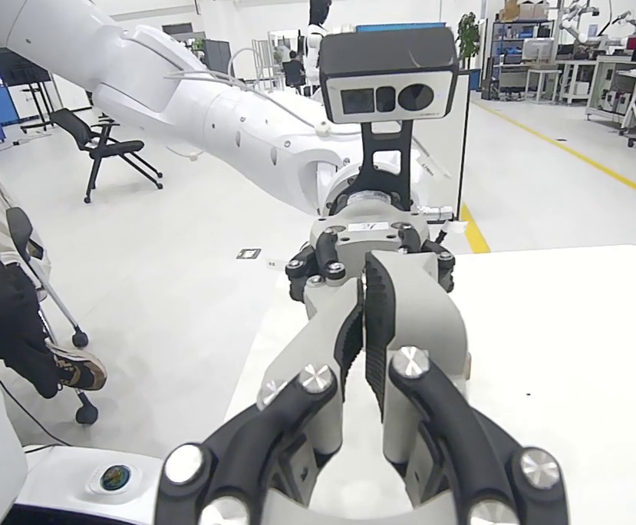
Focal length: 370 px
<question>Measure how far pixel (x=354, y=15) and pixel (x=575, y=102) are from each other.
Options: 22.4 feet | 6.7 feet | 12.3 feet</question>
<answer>12.3 feet</answer>
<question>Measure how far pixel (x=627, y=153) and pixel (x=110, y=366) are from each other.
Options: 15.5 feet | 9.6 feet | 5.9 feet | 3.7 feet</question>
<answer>15.5 feet</answer>
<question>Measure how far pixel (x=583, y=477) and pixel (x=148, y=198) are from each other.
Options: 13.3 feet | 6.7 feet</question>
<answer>13.3 feet</answer>
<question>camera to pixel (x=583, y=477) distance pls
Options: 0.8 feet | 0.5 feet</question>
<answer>0.8 feet</answer>
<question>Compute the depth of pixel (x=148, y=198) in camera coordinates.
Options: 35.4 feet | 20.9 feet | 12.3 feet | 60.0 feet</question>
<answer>12.3 feet</answer>
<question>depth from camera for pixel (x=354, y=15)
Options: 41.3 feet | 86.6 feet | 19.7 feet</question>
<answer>19.7 feet</answer>
